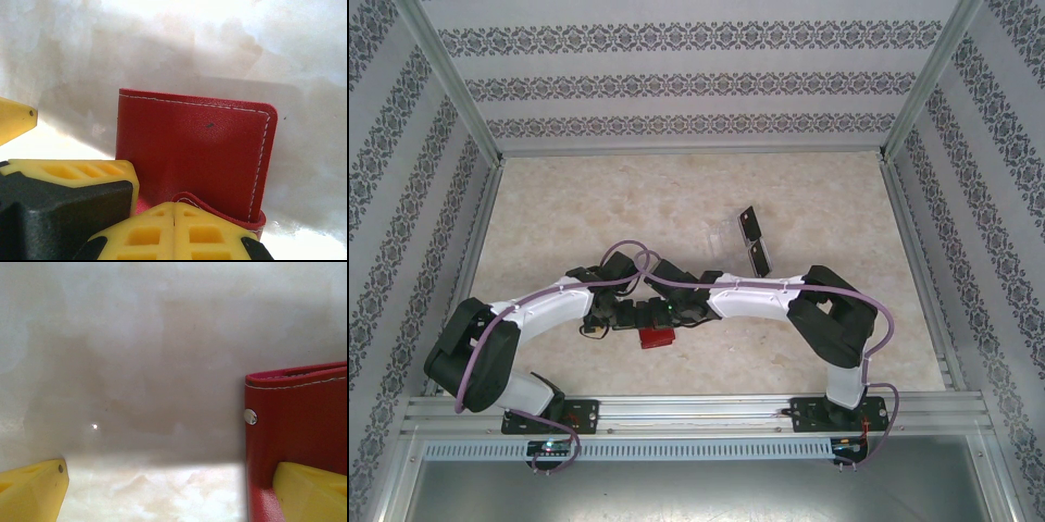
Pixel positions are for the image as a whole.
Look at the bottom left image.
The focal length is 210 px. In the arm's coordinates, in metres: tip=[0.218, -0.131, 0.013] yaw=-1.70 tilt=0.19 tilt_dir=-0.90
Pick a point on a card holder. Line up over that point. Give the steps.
Card holder: at (303, 418)
Going straight down, the gripper lands at: (170, 464)
Gap right in the image ≈ 0.050 m
Gap up in the image ≈ 0.028 m
Image right, in the arm's axes = (cos(yaw), sin(yaw)) = (cos(-1.70), sin(-1.70)) = (-0.129, -0.992)
Image up, in the arm's axes = (-sin(yaw), cos(yaw)) = (0.992, -0.129)
Move = gap right × image right + gap up × image up = 0.050 × (-0.129, -0.992) + 0.028 × (0.992, -0.129) = (0.021, -0.053) m
New position = tip + move = (0.218, -0.131) + (0.021, -0.053) = (0.239, -0.184) m
Length of the move = √(0.021² + (-0.053)²) = 0.057 m
Already lined up (within 0.02 m)? 0.057 ≥ 0.02, so no
